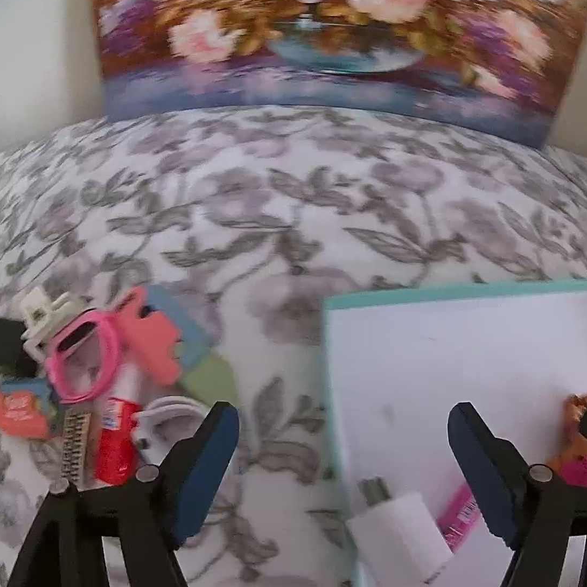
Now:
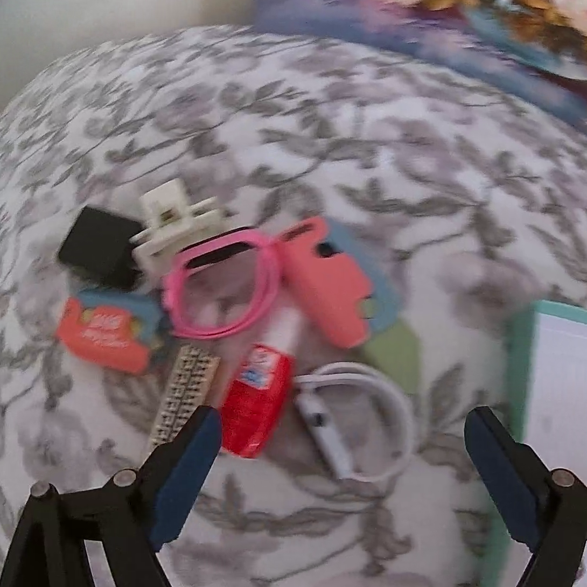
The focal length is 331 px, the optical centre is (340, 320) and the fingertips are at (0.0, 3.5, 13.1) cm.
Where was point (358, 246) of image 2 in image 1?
[175, 300]
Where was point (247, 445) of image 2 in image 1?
[113, 475]
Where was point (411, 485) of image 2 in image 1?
[257, 492]
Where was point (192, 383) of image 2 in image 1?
[76, 436]
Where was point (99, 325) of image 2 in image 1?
[15, 406]
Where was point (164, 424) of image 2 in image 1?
[65, 471]
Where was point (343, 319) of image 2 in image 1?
[160, 363]
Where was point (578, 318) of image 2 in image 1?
[389, 301]
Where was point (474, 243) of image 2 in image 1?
[282, 264]
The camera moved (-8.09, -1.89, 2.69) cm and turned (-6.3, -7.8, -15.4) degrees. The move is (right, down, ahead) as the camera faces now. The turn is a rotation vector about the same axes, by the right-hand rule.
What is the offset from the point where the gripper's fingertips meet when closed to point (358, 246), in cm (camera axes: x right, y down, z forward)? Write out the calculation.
Match in image 1: (175, 300)
Lens distortion: too large to triangulate
Depth ≈ 17.0 cm
Right of the camera = (x - centre x) · depth / focal length = (358 - 340) · 17.0 / 331 = 0.9 cm
Down from the camera = (y - centre y) · depth / focal length = (246 - 320) · 17.0 / 331 = -3.8 cm
From the fingertips = (right, down, depth) - fingertips = (0.9, -3.8, 17.0) - (0.0, 3.5, 13.1) = (0.9, -7.3, 3.9) cm
Is that point where the fingertips would close? no
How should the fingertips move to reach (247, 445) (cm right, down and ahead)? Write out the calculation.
Match in image 1: (113, 475)
Lens distortion: too large to triangulate
Depth ≈ 13.6 cm
Right of the camera ≈ -4.1 cm
Down from the camera ≈ 5.6 cm
From the fingertips = (right, down, depth) - fingertips = (-4.1, 5.6, 13.6) - (0.0, 3.5, 13.1) = (-4.1, 2.1, 0.5) cm
Is that point where the fingertips would close? no
